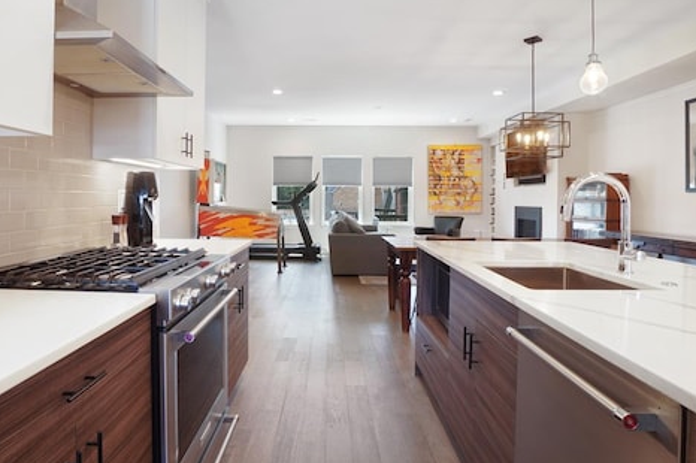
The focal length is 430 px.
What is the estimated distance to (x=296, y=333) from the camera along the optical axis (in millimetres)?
3699

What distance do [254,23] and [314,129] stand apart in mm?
5259

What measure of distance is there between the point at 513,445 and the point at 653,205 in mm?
5156

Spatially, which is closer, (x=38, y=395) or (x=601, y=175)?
(x=38, y=395)

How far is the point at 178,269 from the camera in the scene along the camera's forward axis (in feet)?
5.43

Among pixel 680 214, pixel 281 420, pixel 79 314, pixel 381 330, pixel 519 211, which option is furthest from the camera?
pixel 519 211

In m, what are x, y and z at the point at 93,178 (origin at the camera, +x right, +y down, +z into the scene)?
(-1.29, -0.27, 2.09)

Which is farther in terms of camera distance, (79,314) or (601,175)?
(601,175)

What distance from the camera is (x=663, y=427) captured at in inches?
30.4

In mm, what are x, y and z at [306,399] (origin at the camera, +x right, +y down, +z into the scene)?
(-247, 969, 2529)

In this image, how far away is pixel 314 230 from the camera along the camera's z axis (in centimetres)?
903

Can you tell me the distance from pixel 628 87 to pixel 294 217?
5889mm

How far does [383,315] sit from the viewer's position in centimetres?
437

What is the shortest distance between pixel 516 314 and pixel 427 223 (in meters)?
7.80

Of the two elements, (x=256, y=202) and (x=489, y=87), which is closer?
(x=489, y=87)

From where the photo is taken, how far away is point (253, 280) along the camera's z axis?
5990mm

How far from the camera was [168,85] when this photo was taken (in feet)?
5.99

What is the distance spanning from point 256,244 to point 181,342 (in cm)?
679

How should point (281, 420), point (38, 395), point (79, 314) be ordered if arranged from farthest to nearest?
1. point (281, 420)
2. point (79, 314)
3. point (38, 395)

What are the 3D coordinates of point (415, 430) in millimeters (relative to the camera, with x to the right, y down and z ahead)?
(335, 1008, 2260)

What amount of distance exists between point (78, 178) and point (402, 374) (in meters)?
2.26

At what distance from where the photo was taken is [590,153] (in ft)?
21.2

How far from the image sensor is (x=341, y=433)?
2190 millimetres
